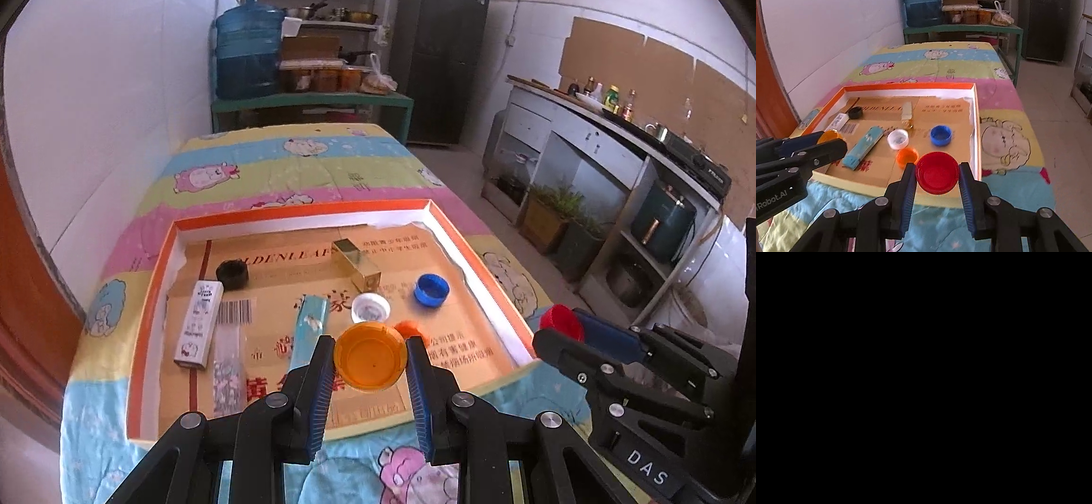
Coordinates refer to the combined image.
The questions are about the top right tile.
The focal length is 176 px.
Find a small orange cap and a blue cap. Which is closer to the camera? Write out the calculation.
Small orange cap: pixel (907, 155), depth ≈ 23.2 cm
Blue cap: pixel (941, 135), depth ≈ 25.9 cm
Comparison: 23.2 < 25.9
Answer: small orange cap
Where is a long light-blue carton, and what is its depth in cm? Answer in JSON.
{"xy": [863, 147], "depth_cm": 24.1}
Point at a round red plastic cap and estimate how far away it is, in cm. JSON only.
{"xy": [937, 174], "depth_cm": 12.1}
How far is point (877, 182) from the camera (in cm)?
20.9
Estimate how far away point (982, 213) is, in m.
0.073
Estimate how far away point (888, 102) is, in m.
0.349
